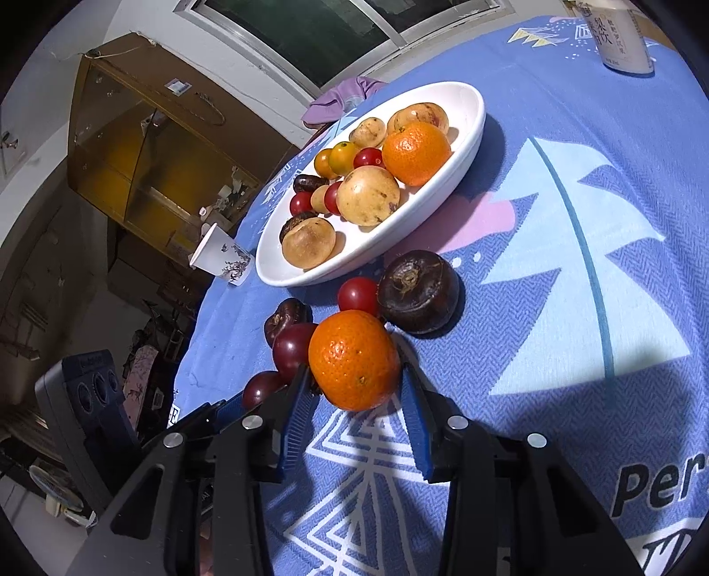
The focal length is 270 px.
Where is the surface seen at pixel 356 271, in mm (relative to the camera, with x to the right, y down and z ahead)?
(0, -22, 193)

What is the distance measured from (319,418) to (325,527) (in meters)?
0.068

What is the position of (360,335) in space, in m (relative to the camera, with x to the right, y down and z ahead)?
(0.002, 0.013, 0.110)

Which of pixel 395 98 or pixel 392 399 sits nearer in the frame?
pixel 392 399

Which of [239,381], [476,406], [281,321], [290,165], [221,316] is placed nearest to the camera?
[476,406]

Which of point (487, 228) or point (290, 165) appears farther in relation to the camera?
point (290, 165)

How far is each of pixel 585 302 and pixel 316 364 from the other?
11.6cm

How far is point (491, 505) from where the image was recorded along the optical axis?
0.044 meters

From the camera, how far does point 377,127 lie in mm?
252

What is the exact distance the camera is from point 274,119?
46.89 inches

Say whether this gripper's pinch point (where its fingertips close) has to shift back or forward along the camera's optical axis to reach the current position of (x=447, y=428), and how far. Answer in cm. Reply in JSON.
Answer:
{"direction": "back", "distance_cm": 5.4}

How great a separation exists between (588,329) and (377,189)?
142 millimetres

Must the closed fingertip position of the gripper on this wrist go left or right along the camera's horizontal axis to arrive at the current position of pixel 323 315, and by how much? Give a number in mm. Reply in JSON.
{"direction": "left", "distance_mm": 25}

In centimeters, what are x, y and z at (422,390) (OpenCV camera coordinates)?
(2.5, 3.3, 9.7)

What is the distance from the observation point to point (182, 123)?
0.805 meters

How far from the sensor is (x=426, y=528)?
79mm

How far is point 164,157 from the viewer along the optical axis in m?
1.234

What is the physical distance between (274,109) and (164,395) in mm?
3029

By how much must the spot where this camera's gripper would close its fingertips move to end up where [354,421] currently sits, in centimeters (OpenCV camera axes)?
(-0.2, 2.6, 0.5)

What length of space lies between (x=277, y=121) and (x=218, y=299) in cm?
126.8

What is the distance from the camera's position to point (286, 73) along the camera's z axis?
3.391 ft

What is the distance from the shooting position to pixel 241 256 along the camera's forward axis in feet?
1.213

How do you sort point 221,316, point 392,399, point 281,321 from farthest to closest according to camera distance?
point 221,316
point 281,321
point 392,399

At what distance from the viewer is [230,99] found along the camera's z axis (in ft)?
3.331

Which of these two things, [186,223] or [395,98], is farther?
[186,223]

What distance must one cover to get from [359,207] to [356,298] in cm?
6.4

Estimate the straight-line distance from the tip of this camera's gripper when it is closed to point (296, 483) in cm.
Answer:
8.2
